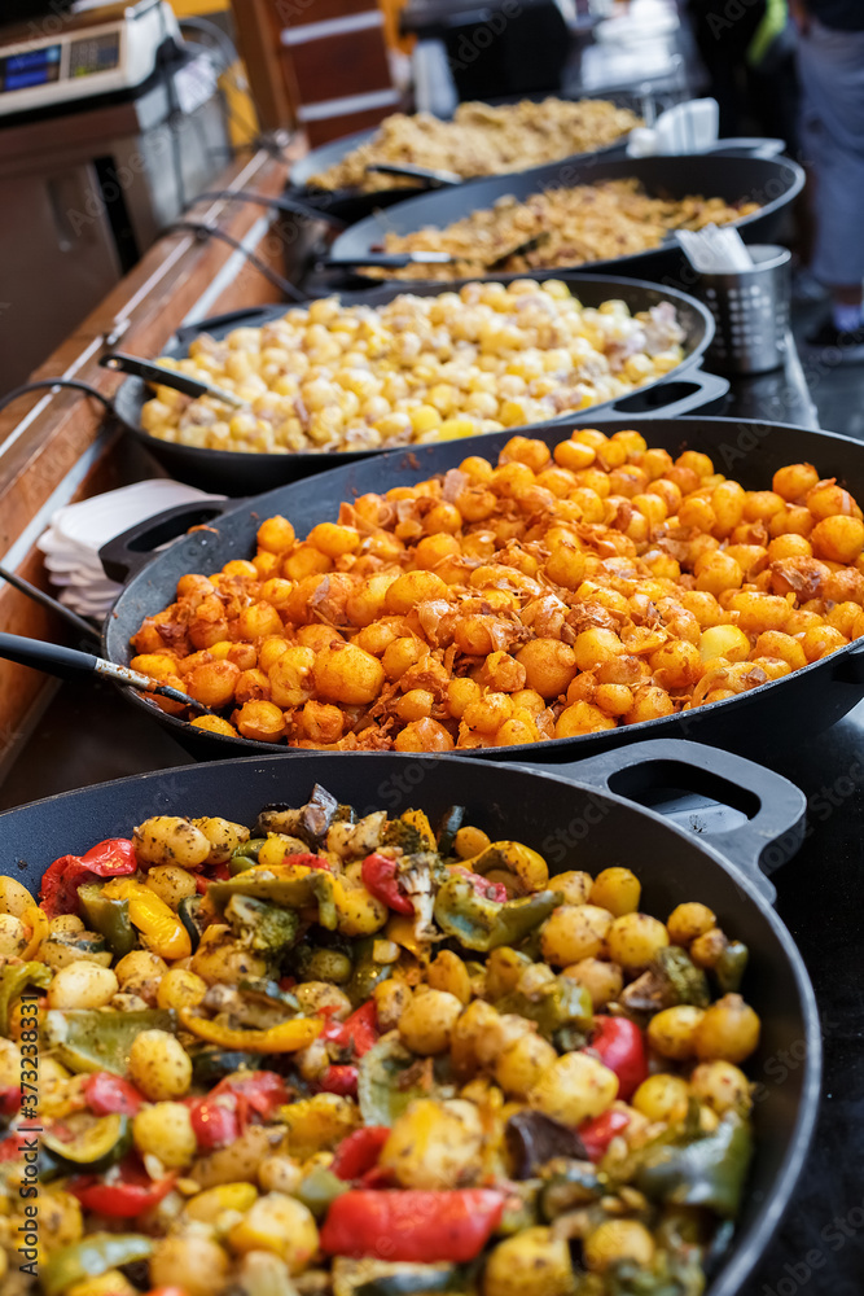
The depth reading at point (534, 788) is 98.2cm.
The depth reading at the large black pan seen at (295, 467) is 146.6cm.
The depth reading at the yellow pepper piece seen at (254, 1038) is 91.3cm.
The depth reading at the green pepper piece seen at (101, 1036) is 93.5cm.
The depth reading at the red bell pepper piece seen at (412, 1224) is 81.4cm.
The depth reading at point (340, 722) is 115.9cm.
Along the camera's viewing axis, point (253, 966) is 95.1cm out.
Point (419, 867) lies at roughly 97.0cm from the camera.
